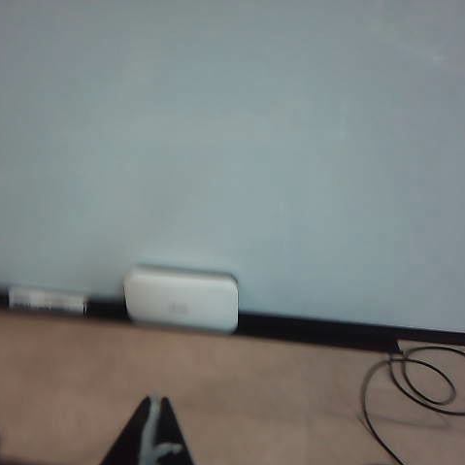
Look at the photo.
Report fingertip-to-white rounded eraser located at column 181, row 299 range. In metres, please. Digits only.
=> 0.382
